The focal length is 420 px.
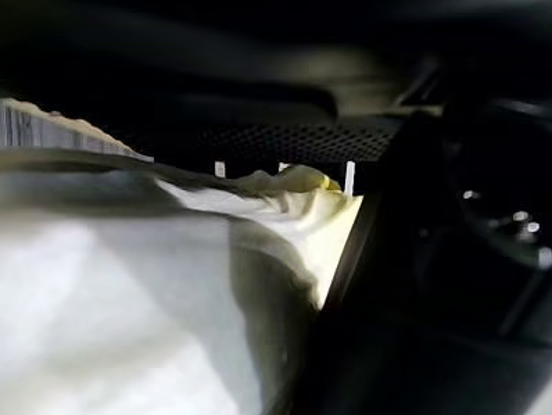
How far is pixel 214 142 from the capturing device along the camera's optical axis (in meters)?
0.082

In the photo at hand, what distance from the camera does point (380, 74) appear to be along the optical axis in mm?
54

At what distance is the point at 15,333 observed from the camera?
0.062 metres

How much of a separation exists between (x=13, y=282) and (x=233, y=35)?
4.8cm

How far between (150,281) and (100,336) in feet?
0.039

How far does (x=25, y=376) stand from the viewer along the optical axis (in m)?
0.061

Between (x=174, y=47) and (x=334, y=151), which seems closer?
(x=174, y=47)

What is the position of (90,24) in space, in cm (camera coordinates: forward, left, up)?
(5.2, 2.1, 2.0)

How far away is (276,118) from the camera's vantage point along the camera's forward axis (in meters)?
0.066

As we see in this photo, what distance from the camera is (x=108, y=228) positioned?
0.072 metres

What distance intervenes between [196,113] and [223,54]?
1.5 centimetres

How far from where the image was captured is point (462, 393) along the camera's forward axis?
0.054 meters

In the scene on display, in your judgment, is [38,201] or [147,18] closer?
[147,18]

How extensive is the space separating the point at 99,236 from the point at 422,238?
0.051 metres

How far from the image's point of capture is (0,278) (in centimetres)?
6.3

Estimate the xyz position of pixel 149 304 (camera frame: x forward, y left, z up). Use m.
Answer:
(0.070, 0.021, -0.017)

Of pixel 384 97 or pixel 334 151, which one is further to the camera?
pixel 334 151

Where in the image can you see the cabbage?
[29,382]
